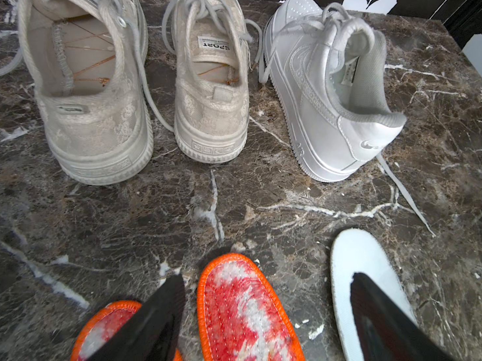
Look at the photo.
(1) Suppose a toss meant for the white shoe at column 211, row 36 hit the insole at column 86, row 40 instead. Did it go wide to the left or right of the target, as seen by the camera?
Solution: left
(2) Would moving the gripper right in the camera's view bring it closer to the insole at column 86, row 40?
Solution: no
